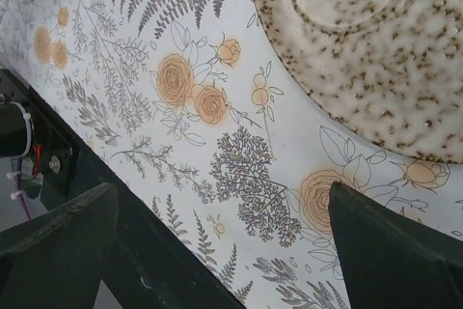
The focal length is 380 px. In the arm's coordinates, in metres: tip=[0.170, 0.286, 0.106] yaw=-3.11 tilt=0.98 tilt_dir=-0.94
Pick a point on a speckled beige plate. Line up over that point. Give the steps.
Speckled beige plate: pixel (395, 12)
Going straight down, the gripper lands at: (326, 163)
Gap right in the picture ~ 0.037 m
Gap up in the picture ~ 0.079 m
Picture right, in the arm's axes = (cos(yaw), sin(yaw)) = (cos(-3.11), sin(-3.11)) = (-1.000, -0.032)
Picture up, in the arm's axes = (-sin(yaw), cos(yaw)) = (0.032, -1.000)
Move = gap right * picture right + gap up * picture up = 0.037 * (-1.000, -0.032) + 0.079 * (0.032, -1.000) = (-0.034, -0.080) m
Goal = tip + move = (0.170, 0.286) + (-0.034, -0.080) = (0.136, 0.206) m
Length of the move = sqrt((-0.034)**2 + (-0.080)**2) = 0.087 m
Lined up before the move (within 0.02 m)? 0.087 >= 0.02, so no
